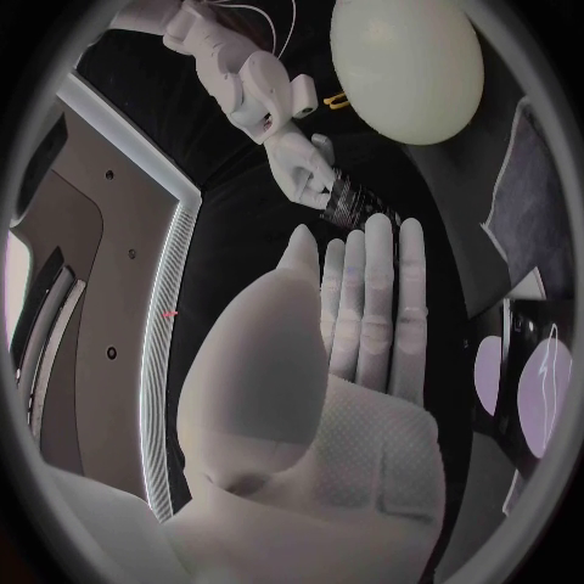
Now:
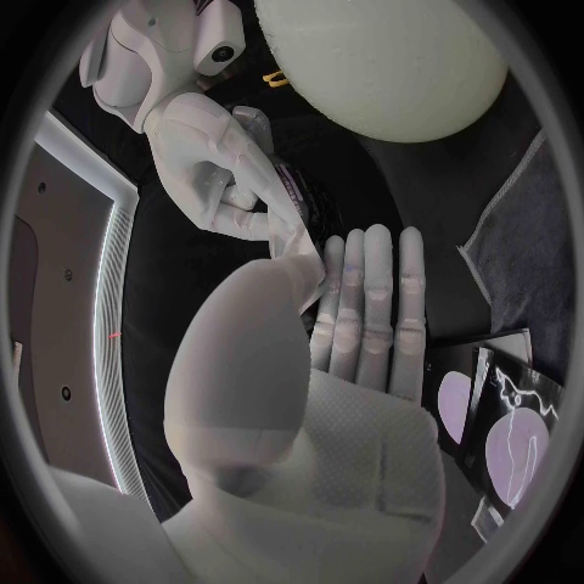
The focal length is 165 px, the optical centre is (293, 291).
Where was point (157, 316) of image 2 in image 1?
[214, 303]
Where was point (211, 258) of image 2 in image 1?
[271, 255]
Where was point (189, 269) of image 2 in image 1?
[249, 264]
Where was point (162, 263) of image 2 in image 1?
[223, 257]
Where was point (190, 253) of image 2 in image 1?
[251, 250]
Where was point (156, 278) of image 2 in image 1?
[216, 269]
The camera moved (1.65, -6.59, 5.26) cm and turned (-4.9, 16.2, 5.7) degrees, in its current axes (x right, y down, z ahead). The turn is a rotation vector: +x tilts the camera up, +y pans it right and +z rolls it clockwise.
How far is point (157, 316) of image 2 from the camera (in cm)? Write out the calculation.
In image 1: (214, 303)
Lens distortion: too large to triangulate
Depth ≈ 70.0 cm
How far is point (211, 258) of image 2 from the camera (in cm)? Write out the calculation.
In image 1: (271, 255)
Lens distortion: too large to triangulate
Depth ≈ 65.0 cm
